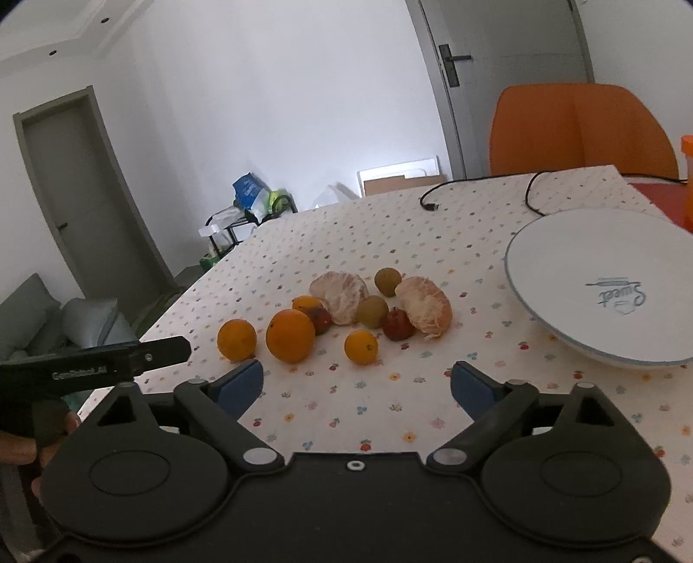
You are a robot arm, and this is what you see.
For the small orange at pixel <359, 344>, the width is 2.5 cm.
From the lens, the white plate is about 21.5 cm away.
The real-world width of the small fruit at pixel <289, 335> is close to 3.9 cm.
